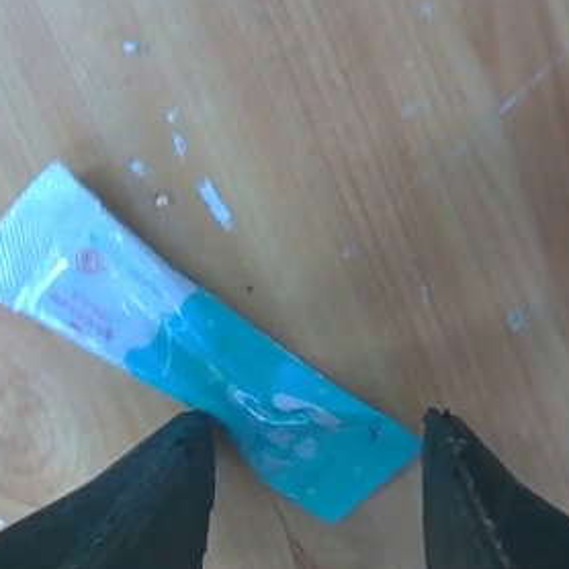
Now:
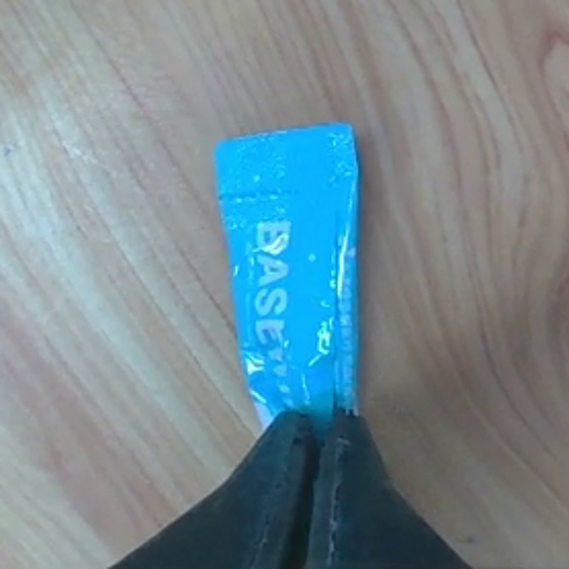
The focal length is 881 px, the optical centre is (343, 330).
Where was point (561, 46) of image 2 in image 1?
out of view
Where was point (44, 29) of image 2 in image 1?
out of view
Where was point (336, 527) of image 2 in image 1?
on the gripper
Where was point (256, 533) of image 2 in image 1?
on the gripper
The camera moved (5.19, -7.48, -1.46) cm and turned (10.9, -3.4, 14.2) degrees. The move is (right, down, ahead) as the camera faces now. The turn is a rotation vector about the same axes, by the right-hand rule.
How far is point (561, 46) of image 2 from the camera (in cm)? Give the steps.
Match in image 1: out of view, so can't triangulate
Estimated depth ~ 15.4 cm
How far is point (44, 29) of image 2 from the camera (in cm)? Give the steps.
Match in image 1: out of view, so can't triangulate
Estimated depth ~ 14.9 cm
